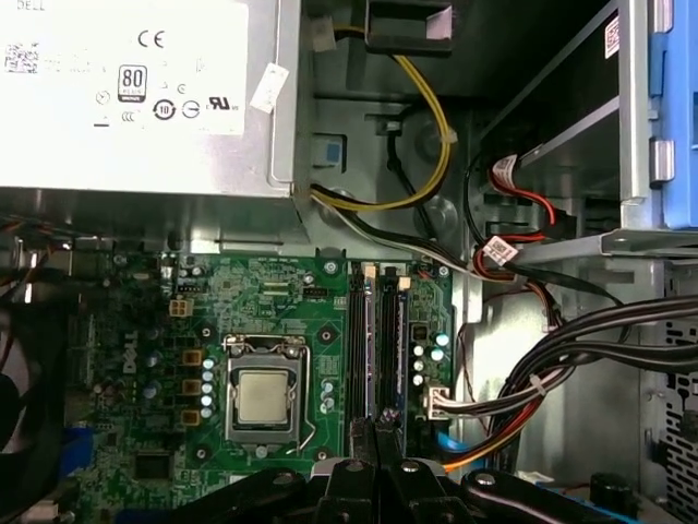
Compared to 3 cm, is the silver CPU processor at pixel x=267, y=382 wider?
Yep.
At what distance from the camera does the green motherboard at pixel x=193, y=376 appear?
26.9 cm.
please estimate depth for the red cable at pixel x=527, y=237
22.5 cm.
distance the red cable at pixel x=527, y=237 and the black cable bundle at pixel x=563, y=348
6.0 cm.
